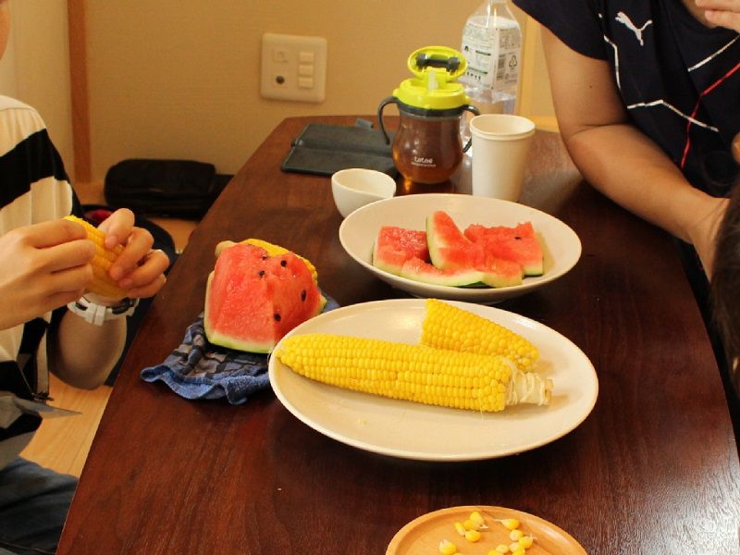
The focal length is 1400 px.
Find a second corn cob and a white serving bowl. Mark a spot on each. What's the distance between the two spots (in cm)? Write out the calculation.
Second corn cob: pixel (412, 372), depth ≈ 103.4 cm
White serving bowl: pixel (463, 217), depth ≈ 133.2 cm
Gap in the image plane ≈ 13.9 cm
Depth gap = 133.2 - 103.4 = 29.8 cm
Distance = √(gap in the image plane² + depth gap²) = √(13.9² + 29.8²) = 32.9 cm
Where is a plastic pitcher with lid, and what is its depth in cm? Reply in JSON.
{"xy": [429, 116], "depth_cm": 139.4}
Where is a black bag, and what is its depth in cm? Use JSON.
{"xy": [164, 187], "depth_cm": 231.8}
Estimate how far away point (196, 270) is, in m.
1.225
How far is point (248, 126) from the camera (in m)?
2.421
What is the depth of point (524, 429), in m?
1.018
